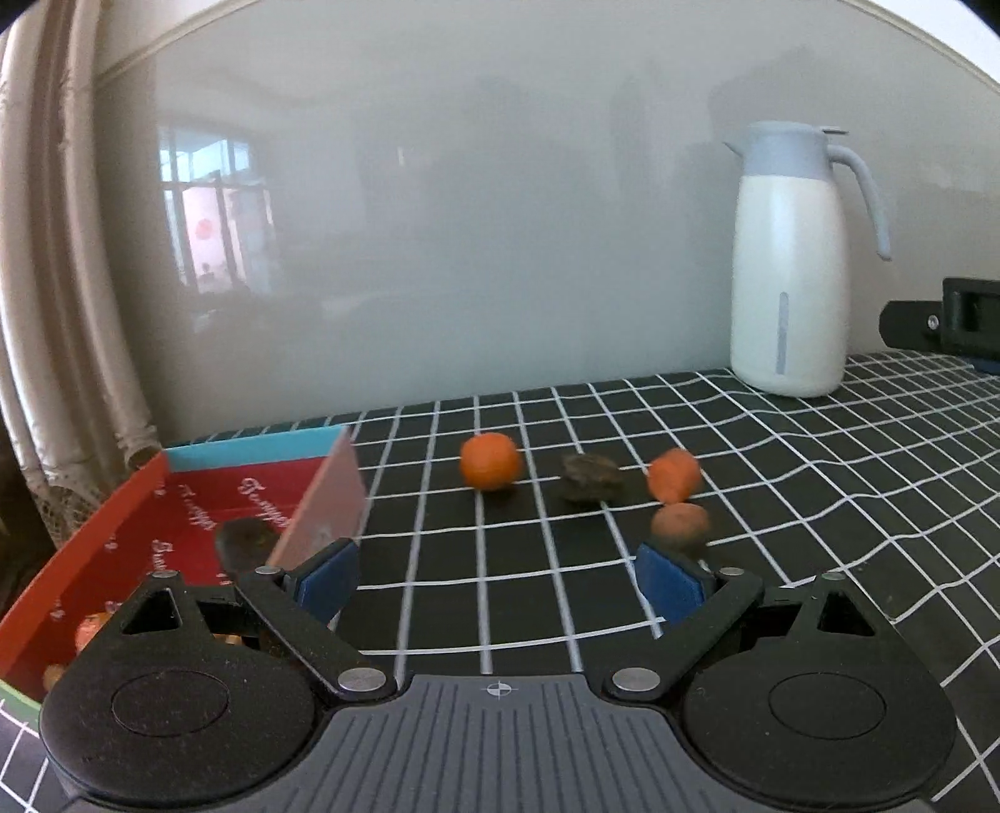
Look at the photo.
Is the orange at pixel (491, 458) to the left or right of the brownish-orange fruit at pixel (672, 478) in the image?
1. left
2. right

1.

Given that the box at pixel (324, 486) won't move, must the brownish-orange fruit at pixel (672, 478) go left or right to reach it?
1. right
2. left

2.

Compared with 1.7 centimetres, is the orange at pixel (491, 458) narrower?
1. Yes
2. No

2.

